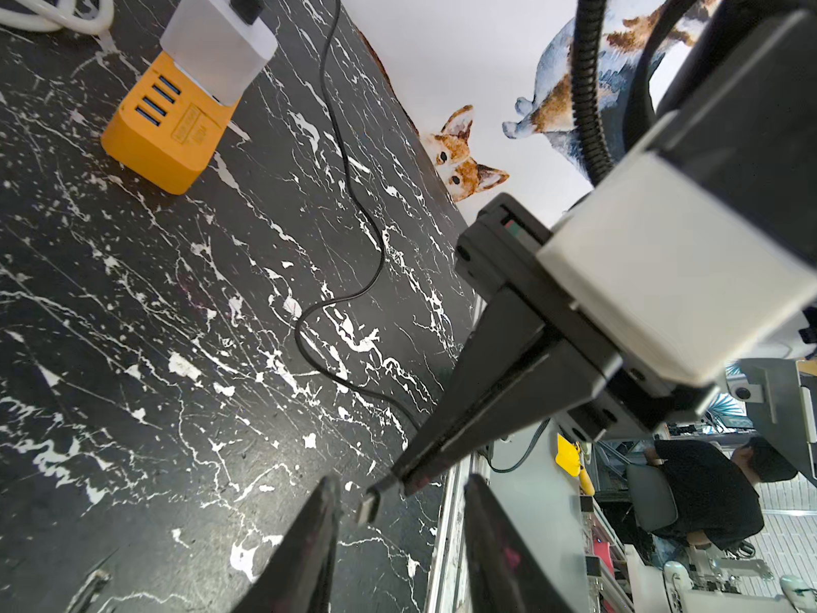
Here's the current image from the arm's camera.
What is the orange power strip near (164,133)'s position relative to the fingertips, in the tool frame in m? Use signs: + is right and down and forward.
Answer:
-0.144, -0.078, 0.164
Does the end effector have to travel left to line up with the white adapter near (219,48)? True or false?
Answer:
true
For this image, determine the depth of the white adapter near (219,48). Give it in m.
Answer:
0.216
